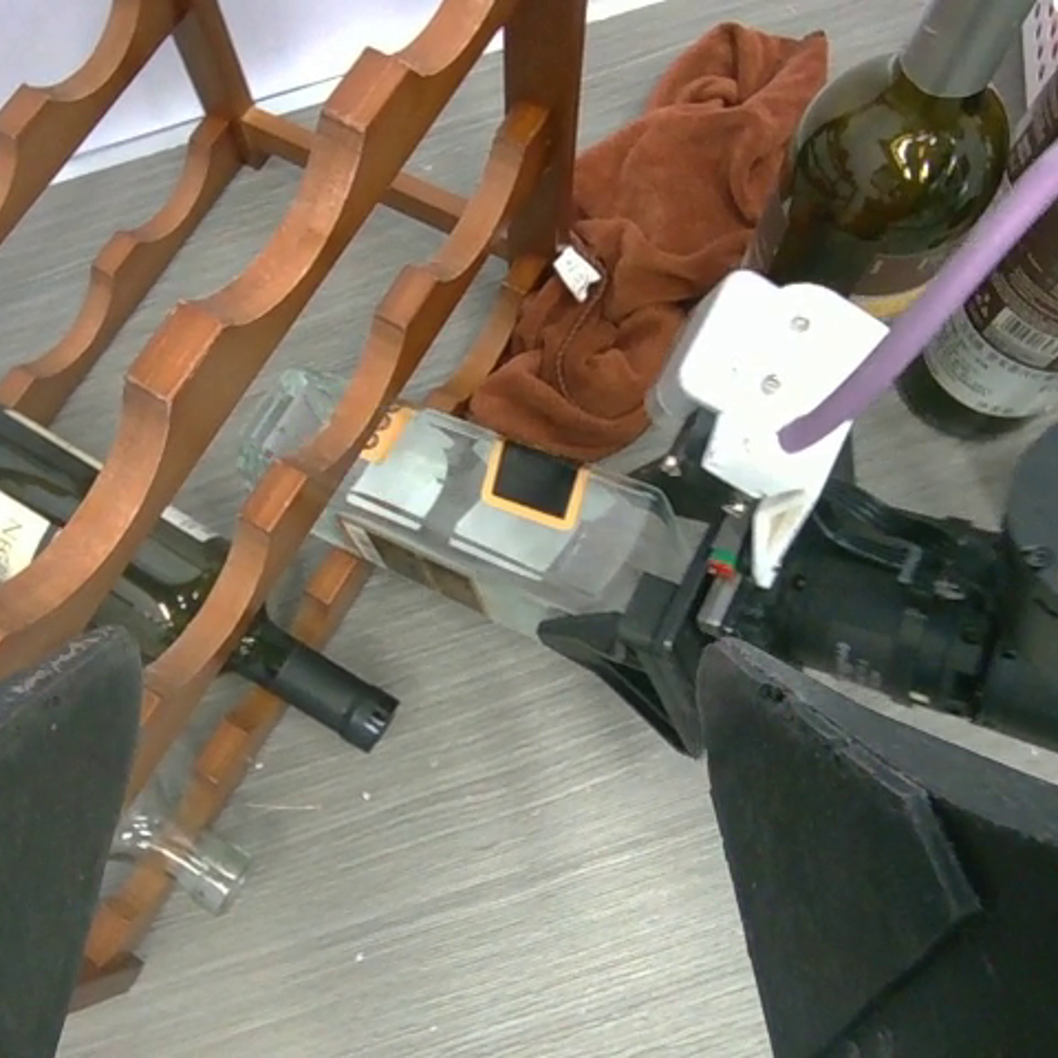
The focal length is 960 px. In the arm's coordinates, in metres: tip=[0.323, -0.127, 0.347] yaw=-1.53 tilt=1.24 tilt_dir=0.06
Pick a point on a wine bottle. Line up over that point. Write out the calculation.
Wine bottle: at (876, 203)
Spot straight below the gripper: (481, 817)
Offset right in the picture ~ 0.149 m
Offset up in the picture ~ 0.190 m
Picture right, in the arm's axes = (cos(yaw), sin(yaw)) = (cos(-1.53), sin(-1.53)) = (0.041, -0.999)
Picture up, in the arm's axes = (-sin(yaw), cos(yaw)) = (0.999, 0.041)
Move = offset right * picture right + offset up * picture up = 0.149 * (0.041, -0.999) + 0.190 * (0.999, 0.041) = (0.196, -0.141) m
New position = tip + move = (0.323, -0.127) + (0.196, -0.141) = (0.519, -0.268) m
Distance to move = sqrt(0.196**2 + (-0.141)**2) = 0.241 m
Lined up to begin with (within 0.02 m)? 0.241 >= 0.02, so no
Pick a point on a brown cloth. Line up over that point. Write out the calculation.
Brown cloth: at (675, 181)
Spot straight below the gripper: (481, 817)
Offset right in the picture ~ 0.112 m
Offset up in the picture ~ 0.317 m
Picture right, in the arm's axes = (cos(yaw), sin(yaw)) = (cos(-1.53), sin(-1.53)) = (0.041, -0.999)
Picture up, in the arm's axes = (-sin(yaw), cos(yaw)) = (0.999, 0.041)
Move = offset right * picture right + offset up * picture up = 0.112 * (0.041, -0.999) + 0.317 * (0.999, 0.041) = (0.321, -0.099) m
New position = tip + move = (0.323, -0.127) + (0.321, -0.099) = (0.644, -0.226) m
Distance to move = sqrt(0.321**2 + (-0.099)**2) = 0.336 m
Lined up to begin with (within 0.02 m)? 0.336 >= 0.02, so no
